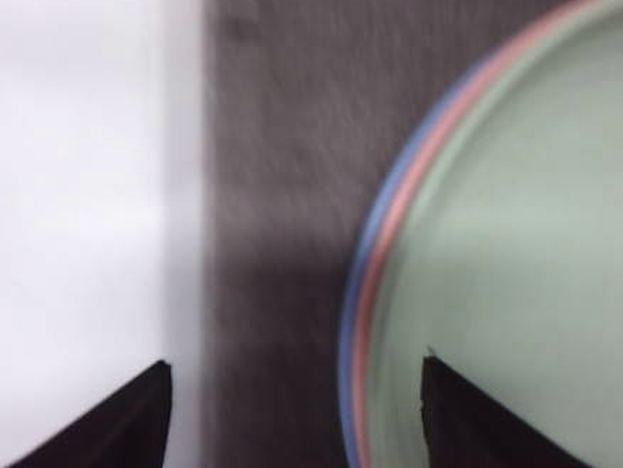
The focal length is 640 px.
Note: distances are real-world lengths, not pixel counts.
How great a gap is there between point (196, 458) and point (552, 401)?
11.5 cm

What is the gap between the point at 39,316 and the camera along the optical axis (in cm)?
16.7

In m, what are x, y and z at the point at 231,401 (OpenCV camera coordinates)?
(-0.023, 0.049, 0.185)

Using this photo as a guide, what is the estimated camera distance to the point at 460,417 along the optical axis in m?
0.10

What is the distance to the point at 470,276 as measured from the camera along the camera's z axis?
0.635ft

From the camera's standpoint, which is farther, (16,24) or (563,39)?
(563,39)

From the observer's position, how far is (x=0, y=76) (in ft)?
0.52

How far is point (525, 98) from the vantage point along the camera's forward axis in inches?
7.43

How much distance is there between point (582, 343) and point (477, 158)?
76 mm

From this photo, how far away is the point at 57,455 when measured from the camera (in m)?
0.09

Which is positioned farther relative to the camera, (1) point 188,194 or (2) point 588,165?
(2) point 588,165

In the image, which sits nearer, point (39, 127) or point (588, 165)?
point (39, 127)

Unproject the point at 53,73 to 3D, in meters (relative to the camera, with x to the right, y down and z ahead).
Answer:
(-0.066, -0.041, 0.162)

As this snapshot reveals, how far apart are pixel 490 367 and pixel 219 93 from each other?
117 mm

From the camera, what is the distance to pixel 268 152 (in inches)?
7.14

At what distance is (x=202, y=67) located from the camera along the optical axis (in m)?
0.17

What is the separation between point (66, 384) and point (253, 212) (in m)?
0.07
